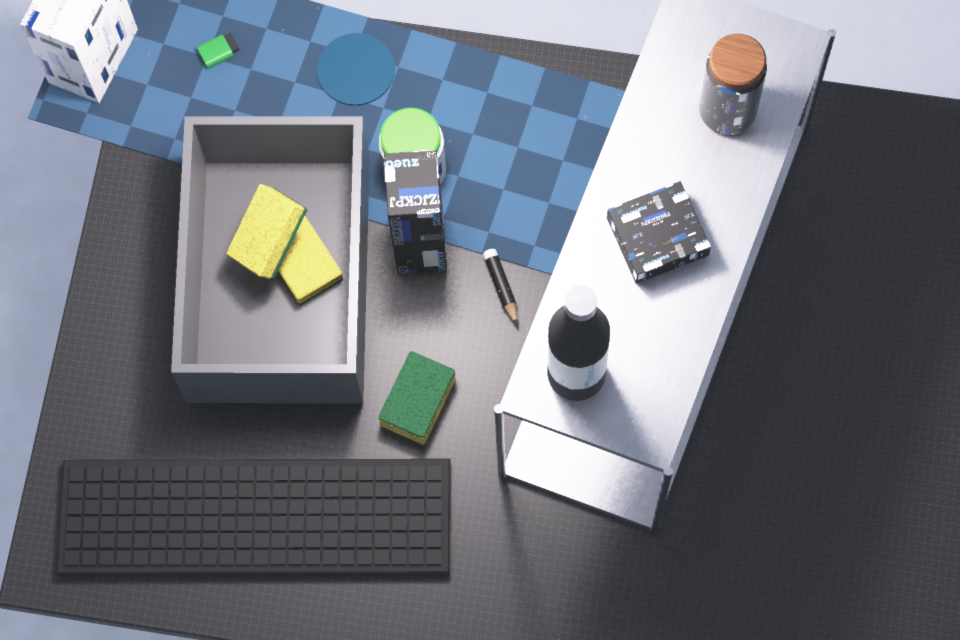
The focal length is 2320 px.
[request] Say the depth of the spot at pixel column 735, row 214. I need it in meters. Leave out the unit.
[reply] 2.40
[request] how far is it the marker @ column 501, row 283 to the plug @ column 217, row 50
I need it in meters. Leave out the unit.
[reply] 0.45
[request] For the log: distance between the spot at pixel column 735, row 214 and the sponge @ column 308, row 266? I need it in meters. Leave out the unit.
[reply] 0.52
[request] Looking at this photo, what's the depth of the marker @ column 501, row 283? I need it in meters. Leave out the unit.
[reply] 2.65
[request] What's the depth of the plug @ column 217, row 50 in this frame? I need it in meters. Leave out the unit.
[reply] 2.75
[request] The sponge @ column 308, row 266 — depth? I need it in meters. Leave out the unit.
[reply] 2.65
[request] How far away does the spot at pixel column 641, row 492 sit from the point where this was shot? I need it in meters. Leave out the unit.
[reply] 2.58
[request] Estimate the camera's range to the spot at pixel column 37, row 73. I need it in meters. Leave out the unit.
[reply] 3.42
